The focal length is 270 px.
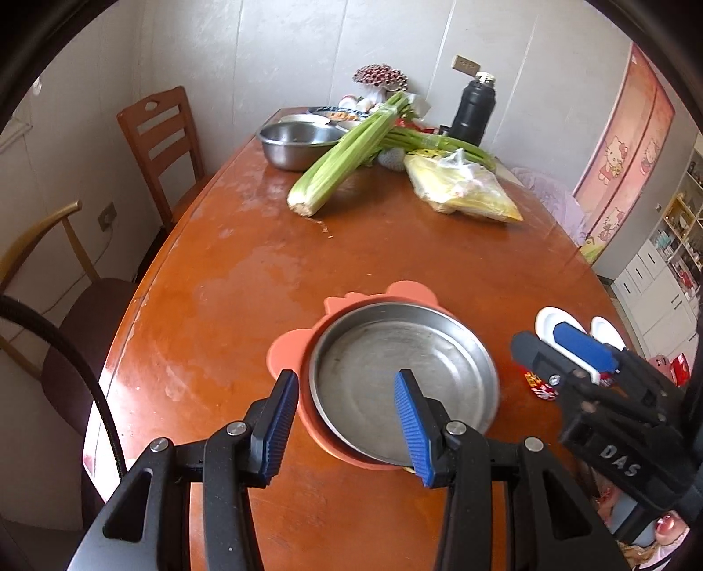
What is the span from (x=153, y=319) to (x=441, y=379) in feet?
0.883

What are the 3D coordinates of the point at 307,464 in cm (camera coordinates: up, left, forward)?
(-11.3, 2.9, 16.8)

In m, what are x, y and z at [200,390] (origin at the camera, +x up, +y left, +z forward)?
(-0.067, 0.119, 0.186)

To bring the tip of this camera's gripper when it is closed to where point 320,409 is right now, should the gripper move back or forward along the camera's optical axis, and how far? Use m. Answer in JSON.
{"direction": "forward", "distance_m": 0.025}

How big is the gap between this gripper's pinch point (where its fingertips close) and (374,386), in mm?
70

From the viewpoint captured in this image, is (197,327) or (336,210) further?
(336,210)

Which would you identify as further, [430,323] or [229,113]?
[229,113]

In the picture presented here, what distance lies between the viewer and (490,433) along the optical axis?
0.198 m

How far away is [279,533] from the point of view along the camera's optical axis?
0.433 feet

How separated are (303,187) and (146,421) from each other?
31.2 centimetres

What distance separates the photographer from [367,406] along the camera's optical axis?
182 millimetres

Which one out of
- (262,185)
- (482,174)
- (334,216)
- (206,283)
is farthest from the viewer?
(482,174)

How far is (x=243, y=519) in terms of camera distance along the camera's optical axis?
0.044 m

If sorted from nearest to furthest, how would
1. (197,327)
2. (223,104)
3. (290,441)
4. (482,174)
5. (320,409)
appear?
(320,409), (290,441), (197,327), (482,174), (223,104)

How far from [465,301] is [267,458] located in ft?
0.919

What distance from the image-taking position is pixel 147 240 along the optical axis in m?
1.022

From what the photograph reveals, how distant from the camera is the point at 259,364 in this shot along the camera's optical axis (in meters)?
0.211

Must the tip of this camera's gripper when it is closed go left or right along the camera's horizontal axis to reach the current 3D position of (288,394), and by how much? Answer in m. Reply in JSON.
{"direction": "left", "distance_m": 0.023}

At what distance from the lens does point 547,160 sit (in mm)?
1004

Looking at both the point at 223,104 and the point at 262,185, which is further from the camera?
the point at 223,104

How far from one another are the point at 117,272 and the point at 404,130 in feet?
3.855

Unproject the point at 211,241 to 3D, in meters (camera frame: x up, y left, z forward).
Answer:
(0.079, 0.166, 0.291)

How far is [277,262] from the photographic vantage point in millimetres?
285

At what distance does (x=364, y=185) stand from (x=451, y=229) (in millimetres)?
165

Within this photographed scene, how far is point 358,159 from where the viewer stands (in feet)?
1.153

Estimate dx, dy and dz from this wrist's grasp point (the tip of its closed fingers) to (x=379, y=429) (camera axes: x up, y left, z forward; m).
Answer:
(-0.048, -0.021, 0.039)

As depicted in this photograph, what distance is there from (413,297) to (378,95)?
0.892 meters
